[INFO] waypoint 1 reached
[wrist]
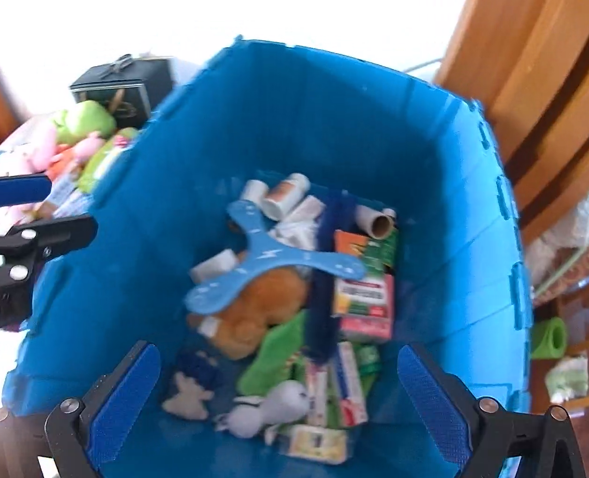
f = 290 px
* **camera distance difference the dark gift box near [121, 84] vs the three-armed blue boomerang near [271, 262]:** 13.0 centimetres
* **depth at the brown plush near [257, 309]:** 37.5 centimetres
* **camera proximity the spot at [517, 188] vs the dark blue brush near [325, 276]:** the dark blue brush near [325, 276]
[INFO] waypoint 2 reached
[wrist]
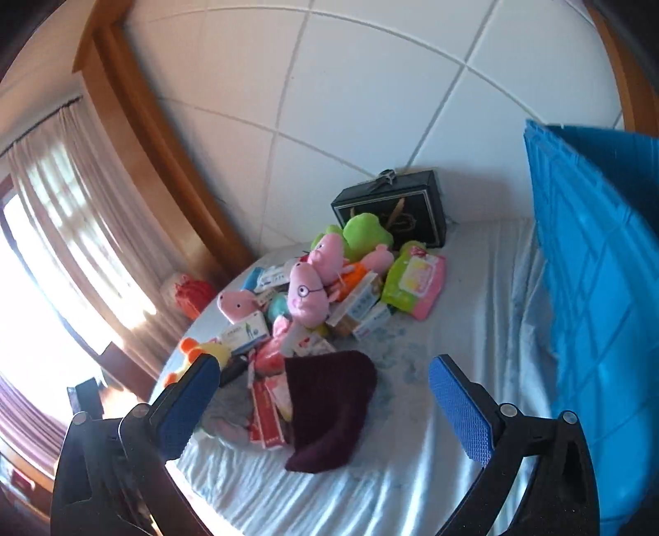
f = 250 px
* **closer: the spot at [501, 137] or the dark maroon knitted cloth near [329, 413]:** the dark maroon knitted cloth near [329, 413]
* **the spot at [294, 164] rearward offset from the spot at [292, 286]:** 25.6 centimetres
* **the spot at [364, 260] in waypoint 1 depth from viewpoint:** 41.4 centimetres
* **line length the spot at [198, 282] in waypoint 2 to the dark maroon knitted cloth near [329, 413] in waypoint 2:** 100.1 centimetres
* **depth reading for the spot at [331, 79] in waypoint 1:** 38.2 centimetres
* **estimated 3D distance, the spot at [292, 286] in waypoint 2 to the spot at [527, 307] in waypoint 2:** 44.8 centimetres
